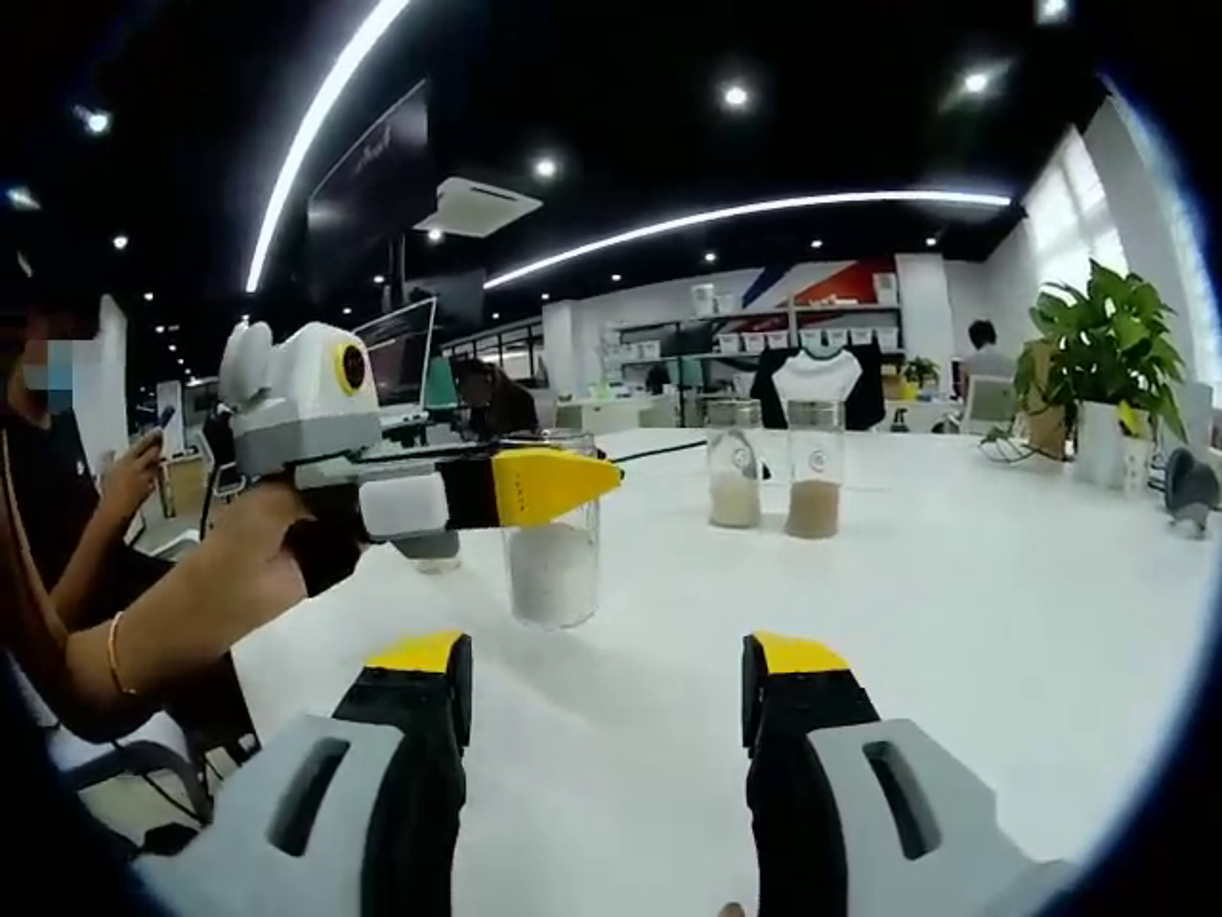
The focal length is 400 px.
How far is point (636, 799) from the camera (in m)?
0.107
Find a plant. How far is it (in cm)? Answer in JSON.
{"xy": [919, 371], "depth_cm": 228.4}
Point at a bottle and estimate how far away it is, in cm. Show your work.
Location: (736, 415)
Edges: (709, 464), (759, 463)
Size in the image = √((759 − 709)² + (464 − 463)²) = 50 px
Physical size ≈ 4.8 cm
Depth = focal length × physical size / size in the image = 400 × 4.8 / 50 = 38.4 cm
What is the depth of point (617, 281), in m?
5.502
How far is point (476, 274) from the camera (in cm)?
193.4
